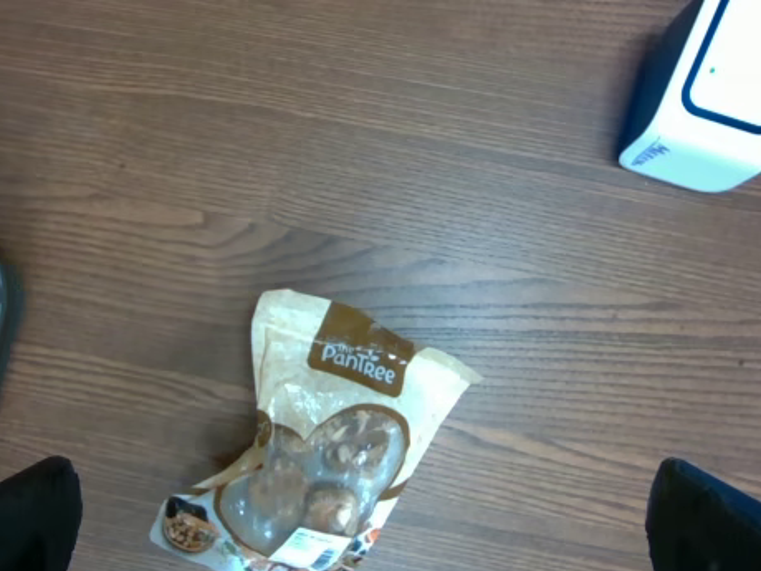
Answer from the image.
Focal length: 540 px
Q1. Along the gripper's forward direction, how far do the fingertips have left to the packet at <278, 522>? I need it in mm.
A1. Looks like 172 mm.

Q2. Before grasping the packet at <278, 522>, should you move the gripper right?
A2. no

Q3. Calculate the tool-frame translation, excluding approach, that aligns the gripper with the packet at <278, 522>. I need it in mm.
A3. You'd move 49 mm to the left and 203 mm down.

